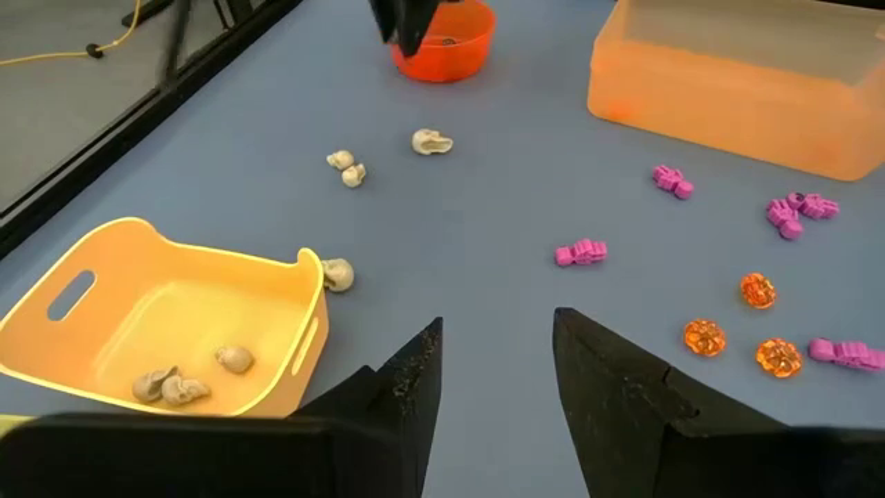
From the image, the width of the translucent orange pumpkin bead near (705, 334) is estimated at 2.5cm.
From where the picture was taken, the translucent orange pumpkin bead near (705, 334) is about 27.9cm away.
